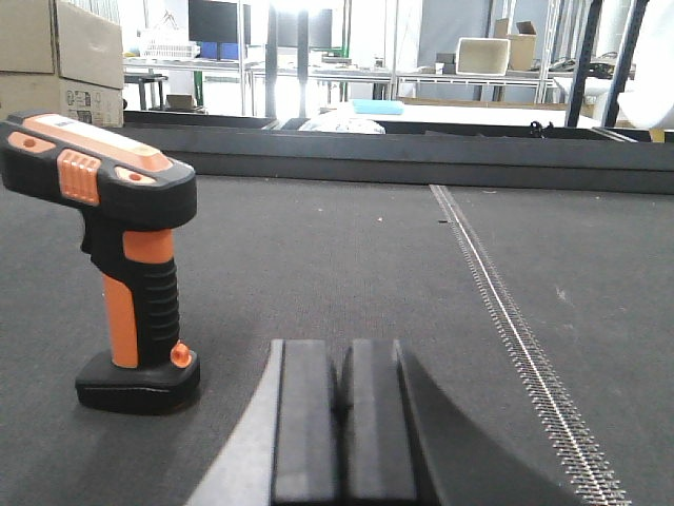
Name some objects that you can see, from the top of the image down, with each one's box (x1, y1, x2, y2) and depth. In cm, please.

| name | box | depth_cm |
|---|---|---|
| cardboard box | [0, 0, 123, 126] | 92.6 |
| orange black handheld scanner | [0, 113, 199, 412] | 28.7 |

